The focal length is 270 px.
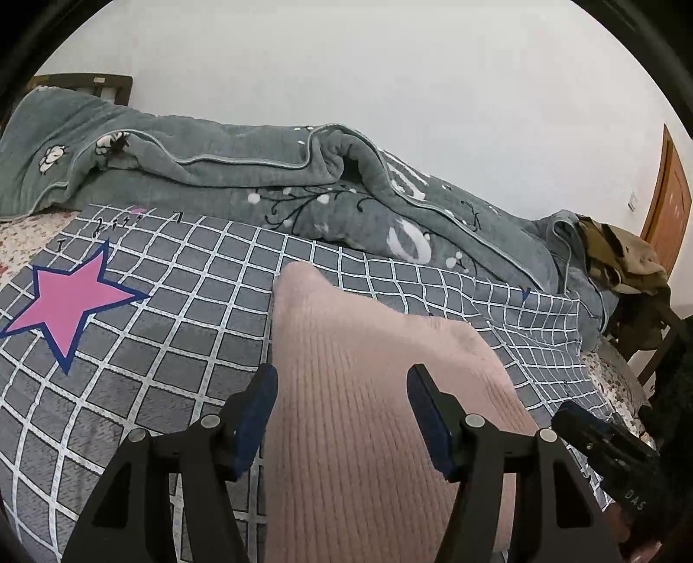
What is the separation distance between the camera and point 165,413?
13.4cm

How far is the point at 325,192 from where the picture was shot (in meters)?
0.40

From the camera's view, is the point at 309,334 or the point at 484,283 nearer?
the point at 309,334

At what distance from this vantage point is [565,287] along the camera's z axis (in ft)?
1.60

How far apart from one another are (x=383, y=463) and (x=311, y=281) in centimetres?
18.1

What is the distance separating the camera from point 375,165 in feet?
1.34

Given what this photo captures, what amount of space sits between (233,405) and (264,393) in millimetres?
18

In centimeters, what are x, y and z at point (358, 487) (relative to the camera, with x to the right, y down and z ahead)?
(0.7, 8.1, 9.5)

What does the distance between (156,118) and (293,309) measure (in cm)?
56.7

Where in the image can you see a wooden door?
(667,203)

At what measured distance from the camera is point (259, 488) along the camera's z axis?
0.12m

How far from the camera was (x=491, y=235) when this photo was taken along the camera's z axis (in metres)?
0.48

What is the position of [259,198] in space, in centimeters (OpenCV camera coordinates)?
(-13.0, -16.1, 38.2)

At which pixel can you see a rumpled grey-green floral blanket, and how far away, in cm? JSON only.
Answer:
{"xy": [268, 173], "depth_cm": 37.7}

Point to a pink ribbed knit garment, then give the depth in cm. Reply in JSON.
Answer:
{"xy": [358, 416], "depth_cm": 12.9}

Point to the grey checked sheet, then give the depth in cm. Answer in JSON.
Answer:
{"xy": [164, 328], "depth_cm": 19.3}

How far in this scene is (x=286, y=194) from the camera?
394 mm

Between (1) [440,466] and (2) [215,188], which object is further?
(2) [215,188]

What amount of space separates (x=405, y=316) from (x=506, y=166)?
0.80 metres

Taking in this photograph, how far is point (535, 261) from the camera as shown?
49.4 centimetres

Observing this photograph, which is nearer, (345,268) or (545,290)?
(345,268)
